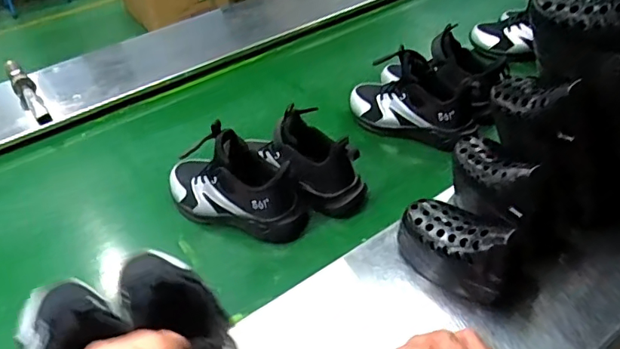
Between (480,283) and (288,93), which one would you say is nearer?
(480,283)

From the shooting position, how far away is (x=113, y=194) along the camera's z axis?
72.5 cm

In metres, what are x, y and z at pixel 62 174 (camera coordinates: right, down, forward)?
(-0.370, 0.001, 0.763)

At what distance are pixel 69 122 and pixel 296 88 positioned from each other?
40.1cm

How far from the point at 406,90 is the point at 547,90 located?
0.257 metres

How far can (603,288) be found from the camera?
0.485 m

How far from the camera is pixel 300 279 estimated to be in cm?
59.0

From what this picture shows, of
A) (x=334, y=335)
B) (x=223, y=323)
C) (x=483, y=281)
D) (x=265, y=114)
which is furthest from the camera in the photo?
(x=265, y=114)

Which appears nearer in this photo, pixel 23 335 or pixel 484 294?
pixel 23 335

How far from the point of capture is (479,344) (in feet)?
1.340

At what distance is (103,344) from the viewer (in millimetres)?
303

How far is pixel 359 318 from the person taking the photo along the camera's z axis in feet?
1.856

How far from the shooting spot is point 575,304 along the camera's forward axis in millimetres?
476

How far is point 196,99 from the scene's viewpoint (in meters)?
0.911

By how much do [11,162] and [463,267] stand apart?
698 mm

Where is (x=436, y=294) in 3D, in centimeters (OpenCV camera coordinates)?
(12.8, 12.1, 51.4)

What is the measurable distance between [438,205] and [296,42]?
59.0 cm

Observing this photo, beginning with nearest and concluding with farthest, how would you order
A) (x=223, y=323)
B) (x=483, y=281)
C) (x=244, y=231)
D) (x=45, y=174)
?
(x=223, y=323), (x=483, y=281), (x=244, y=231), (x=45, y=174)

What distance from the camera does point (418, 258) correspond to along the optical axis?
515 mm

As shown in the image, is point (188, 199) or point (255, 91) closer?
point (188, 199)

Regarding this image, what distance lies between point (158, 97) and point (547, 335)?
0.752 meters

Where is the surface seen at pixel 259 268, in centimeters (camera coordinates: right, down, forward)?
(-6.1, 11.3, 61.4)

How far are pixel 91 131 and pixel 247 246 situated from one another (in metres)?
0.399
